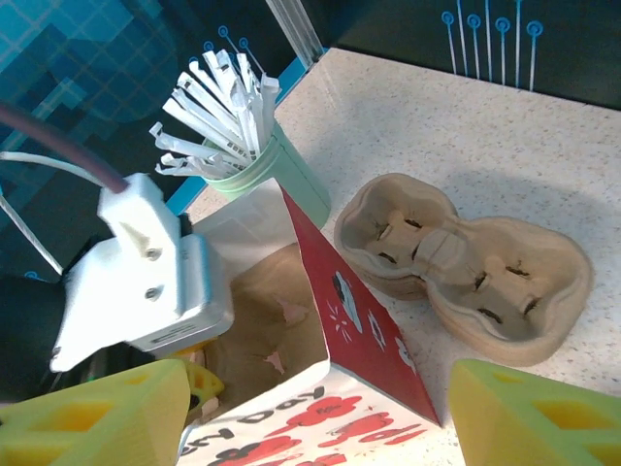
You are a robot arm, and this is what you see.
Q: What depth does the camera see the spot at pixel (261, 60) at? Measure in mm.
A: 712 millimeters
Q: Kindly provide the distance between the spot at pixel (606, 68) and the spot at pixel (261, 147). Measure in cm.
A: 36.8 centimeters
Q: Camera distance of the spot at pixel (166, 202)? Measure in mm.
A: 714 millimeters
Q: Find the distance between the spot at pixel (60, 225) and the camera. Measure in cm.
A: 61.9 centimeters
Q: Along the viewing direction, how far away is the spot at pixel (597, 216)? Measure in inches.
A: 14.8 inches
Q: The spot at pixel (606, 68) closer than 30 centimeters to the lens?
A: no
